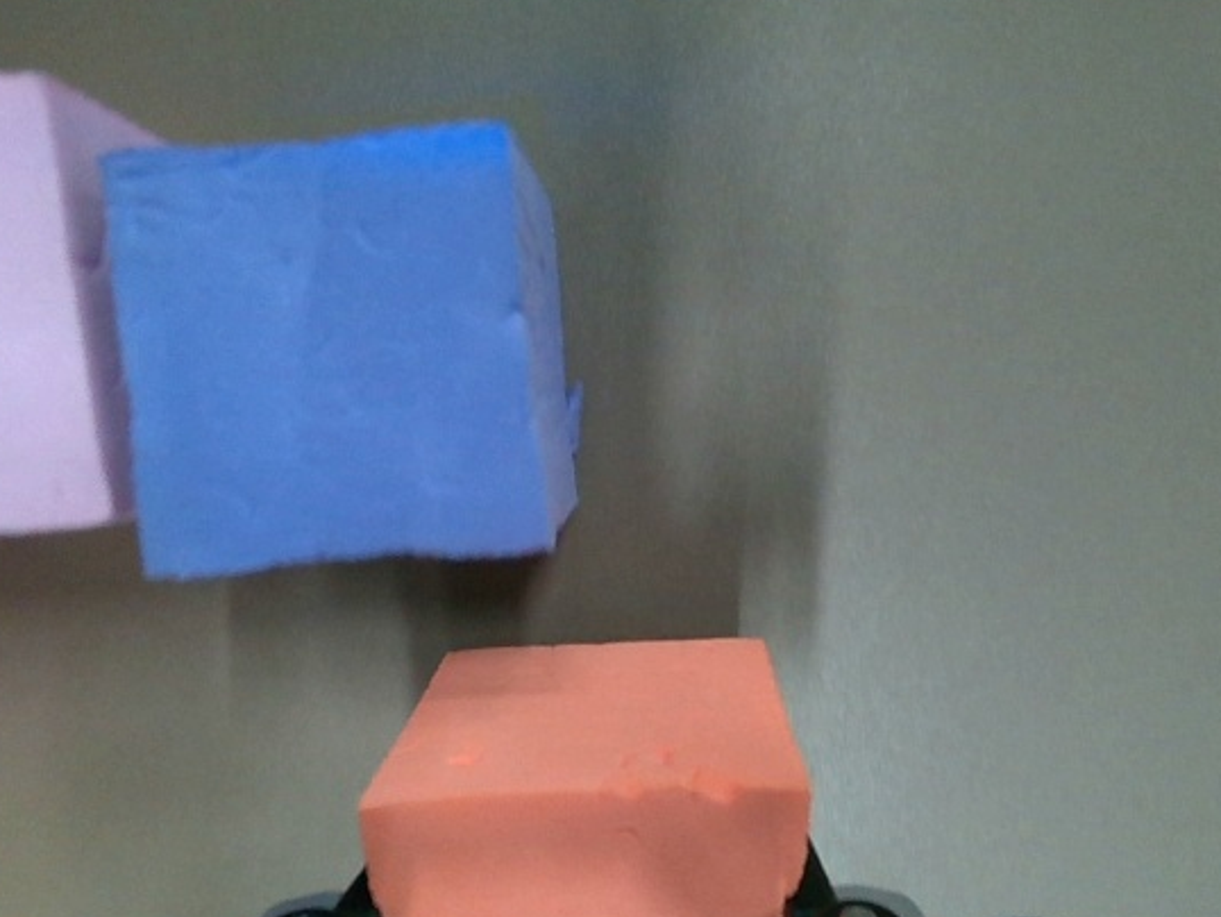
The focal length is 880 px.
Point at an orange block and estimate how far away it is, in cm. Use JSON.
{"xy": [582, 815], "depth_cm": 11.7}
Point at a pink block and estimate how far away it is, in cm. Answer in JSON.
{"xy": [28, 398], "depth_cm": 12.5}
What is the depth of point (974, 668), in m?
0.193
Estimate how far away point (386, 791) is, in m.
0.119
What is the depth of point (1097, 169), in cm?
18.2
